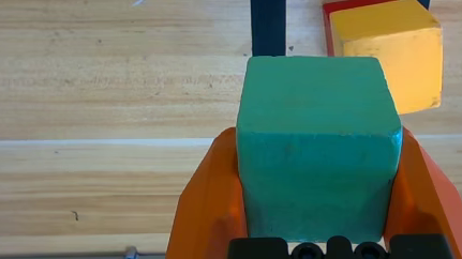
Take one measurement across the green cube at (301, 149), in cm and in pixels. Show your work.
Actual size ≈ 4.2 cm
Endpoints: (237, 149), (400, 149)
Size in pixels = 400 − 237 = 163 px
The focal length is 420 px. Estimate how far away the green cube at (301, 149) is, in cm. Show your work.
Distance = focal length × actual size / size in pixels = 420 × 4.2 / 163 = 10.8 cm
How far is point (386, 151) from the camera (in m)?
0.108
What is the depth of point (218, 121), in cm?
27.7
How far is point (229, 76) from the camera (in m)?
0.260
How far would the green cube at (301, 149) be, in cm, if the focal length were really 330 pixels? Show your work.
Distance = focal length × actual size / size in pixels = 330 × 4.2 / 163 = 8.5 cm
